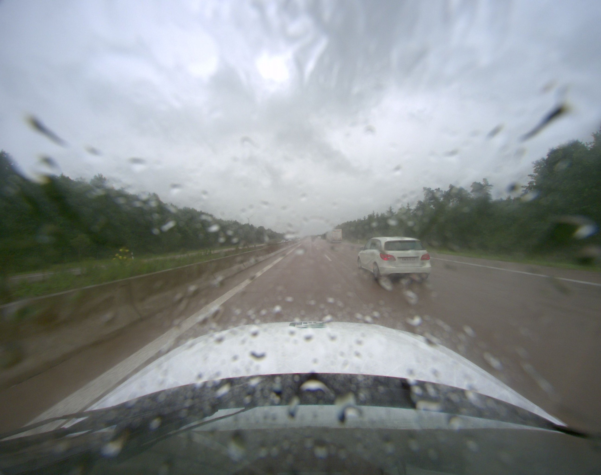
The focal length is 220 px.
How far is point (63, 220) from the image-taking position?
41174 mm

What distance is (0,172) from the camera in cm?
3510

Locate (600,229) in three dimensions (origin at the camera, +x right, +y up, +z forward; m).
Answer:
(25.05, 0.59, 19.07)

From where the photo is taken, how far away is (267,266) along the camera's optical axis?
12219mm

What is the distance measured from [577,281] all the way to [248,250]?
14259mm

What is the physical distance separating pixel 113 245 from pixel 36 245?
2624 cm

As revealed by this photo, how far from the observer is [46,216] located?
36.7m

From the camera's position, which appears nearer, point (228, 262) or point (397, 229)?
point (397, 229)

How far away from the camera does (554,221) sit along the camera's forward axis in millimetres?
23285

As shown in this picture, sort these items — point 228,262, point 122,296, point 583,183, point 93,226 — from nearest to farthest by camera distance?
1. point 122,296
2. point 228,262
3. point 583,183
4. point 93,226

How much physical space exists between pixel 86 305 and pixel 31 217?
164 feet

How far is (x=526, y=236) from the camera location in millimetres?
26688

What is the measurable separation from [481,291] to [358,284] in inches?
127

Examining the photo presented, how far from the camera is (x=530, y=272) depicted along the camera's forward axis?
8.96m

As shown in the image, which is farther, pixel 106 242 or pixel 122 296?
pixel 106 242

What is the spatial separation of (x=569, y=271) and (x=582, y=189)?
1951 centimetres

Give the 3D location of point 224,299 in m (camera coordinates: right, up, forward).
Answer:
(-2.01, -1.56, 5.65)

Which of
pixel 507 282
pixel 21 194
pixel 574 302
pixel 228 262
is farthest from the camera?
pixel 21 194

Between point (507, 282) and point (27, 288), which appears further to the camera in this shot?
point (507, 282)

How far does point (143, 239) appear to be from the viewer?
57.0m

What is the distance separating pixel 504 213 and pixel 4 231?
75.4 metres

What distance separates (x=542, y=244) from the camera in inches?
968

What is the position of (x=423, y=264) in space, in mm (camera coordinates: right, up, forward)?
(3269, -769, 6192)
